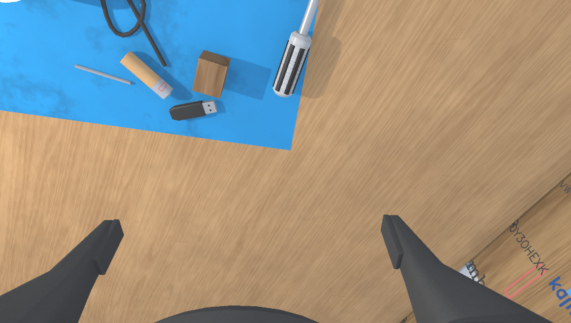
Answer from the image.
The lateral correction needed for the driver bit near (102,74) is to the left.
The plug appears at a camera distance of 37cm.
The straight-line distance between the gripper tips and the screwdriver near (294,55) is 22cm.
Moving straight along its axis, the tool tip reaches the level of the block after 22cm.
